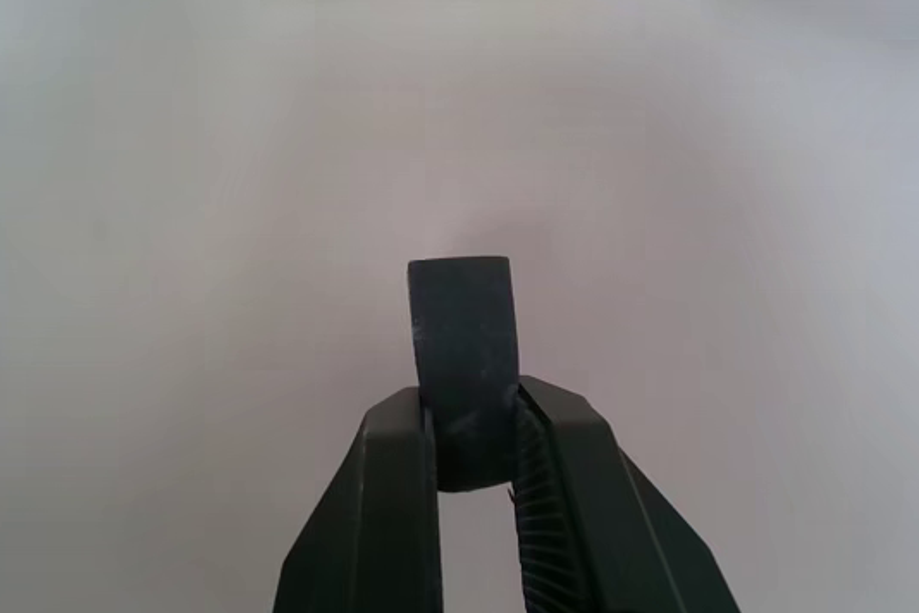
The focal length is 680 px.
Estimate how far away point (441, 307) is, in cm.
9.1
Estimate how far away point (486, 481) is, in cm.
9.0
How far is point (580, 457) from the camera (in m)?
0.072
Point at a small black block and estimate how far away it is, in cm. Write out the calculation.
Location: (463, 360)
Opposite edges: (457, 256), (478, 488)
Span in pixels = sqrt((478 - 457)**2 + (488 - 256)**2) = 233 px
Real span ~ 3.1 cm
Distance from the camera = focal length * real span / span in pixels = 680 * 3.1 / 233 = 9.0 cm
